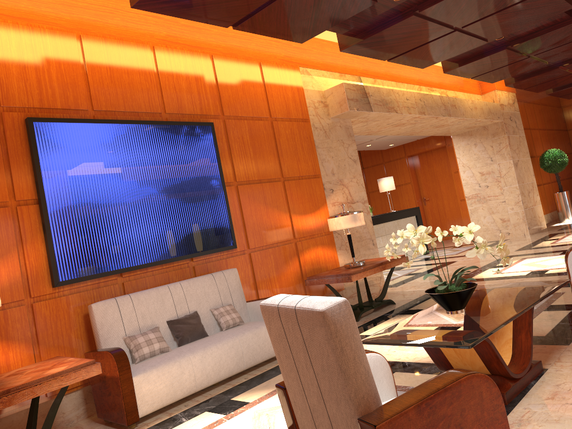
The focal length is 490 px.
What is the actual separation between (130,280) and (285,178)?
98.6 inches

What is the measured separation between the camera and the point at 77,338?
13.7 feet

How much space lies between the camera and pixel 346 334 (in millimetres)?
1657

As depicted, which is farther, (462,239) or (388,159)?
(388,159)

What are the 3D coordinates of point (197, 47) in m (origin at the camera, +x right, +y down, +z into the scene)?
(-1.04, -1.73, 5.79)

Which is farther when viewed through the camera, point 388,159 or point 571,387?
point 388,159

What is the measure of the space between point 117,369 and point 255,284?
2279mm

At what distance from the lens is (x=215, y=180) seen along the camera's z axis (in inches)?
217

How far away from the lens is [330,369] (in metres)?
1.69

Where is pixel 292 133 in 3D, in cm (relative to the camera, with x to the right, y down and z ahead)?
(9, -83, 666)

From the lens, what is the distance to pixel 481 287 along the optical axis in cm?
385

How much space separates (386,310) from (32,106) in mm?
4485

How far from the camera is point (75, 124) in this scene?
176 inches

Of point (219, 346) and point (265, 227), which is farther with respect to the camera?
point (265, 227)

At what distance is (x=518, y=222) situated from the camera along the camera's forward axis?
11.6 m

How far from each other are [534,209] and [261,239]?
29.0 feet

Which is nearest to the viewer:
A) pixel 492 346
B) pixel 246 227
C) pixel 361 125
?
pixel 492 346

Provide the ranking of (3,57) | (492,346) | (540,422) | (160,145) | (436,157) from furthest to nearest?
1. (436,157)
2. (160,145)
3. (3,57)
4. (492,346)
5. (540,422)

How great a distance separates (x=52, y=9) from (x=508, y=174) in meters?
10.3

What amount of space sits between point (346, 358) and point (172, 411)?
2.76 metres

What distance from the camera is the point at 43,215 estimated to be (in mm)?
4125

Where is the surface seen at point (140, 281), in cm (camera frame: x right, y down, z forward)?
(-138, 83, 469)

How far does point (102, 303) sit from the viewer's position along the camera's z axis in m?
4.15
